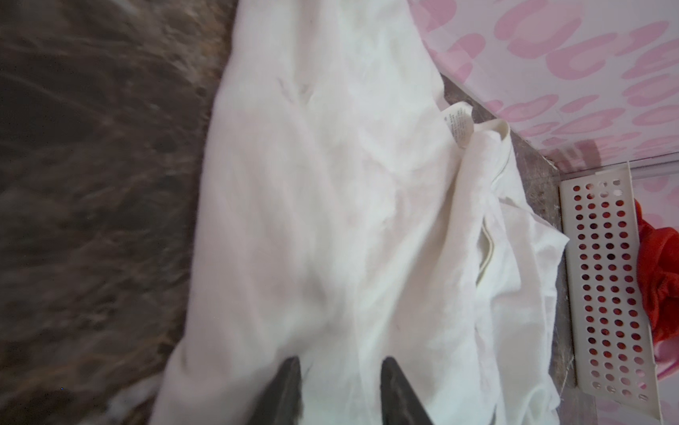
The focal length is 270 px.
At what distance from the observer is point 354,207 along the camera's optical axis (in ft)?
0.374

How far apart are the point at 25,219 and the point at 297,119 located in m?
0.077

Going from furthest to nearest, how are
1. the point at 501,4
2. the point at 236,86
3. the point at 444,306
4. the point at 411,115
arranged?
the point at 501,4 → the point at 411,115 → the point at 444,306 → the point at 236,86

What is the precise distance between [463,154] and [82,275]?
201mm

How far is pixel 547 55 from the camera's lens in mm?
247

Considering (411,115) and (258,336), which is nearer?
(258,336)

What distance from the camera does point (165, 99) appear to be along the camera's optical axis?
0.267ft

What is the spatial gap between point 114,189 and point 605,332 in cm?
58.7

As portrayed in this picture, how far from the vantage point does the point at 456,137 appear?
7.82 inches

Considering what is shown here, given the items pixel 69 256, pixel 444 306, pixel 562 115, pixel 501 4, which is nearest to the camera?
pixel 69 256

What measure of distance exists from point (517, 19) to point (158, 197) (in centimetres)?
26.3

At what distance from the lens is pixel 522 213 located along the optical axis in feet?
0.794

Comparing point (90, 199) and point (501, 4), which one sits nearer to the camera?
point (90, 199)

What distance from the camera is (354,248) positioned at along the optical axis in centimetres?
11.2

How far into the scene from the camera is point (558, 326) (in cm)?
36.1

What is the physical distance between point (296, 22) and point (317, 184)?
0.062 meters

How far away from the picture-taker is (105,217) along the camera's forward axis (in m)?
0.069

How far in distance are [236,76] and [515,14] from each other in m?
0.221

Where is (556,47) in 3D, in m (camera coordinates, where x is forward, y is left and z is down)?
(0.236, -0.188, -0.133)

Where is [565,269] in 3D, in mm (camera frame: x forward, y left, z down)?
(431, -366, 87)

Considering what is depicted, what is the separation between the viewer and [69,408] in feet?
0.198

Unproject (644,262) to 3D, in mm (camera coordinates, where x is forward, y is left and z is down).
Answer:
(361, -413, 63)

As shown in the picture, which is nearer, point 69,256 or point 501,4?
point 69,256
